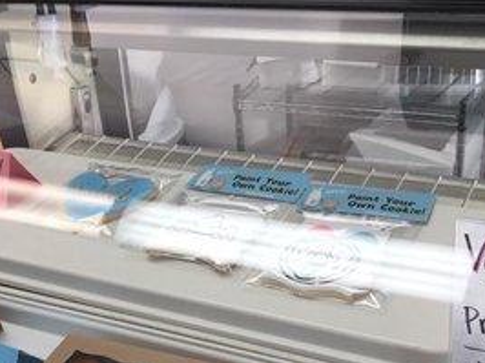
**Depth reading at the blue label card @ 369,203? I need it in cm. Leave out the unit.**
111.3

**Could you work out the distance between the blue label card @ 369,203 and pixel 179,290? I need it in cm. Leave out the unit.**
21.1

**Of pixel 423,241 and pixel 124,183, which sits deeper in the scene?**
pixel 124,183

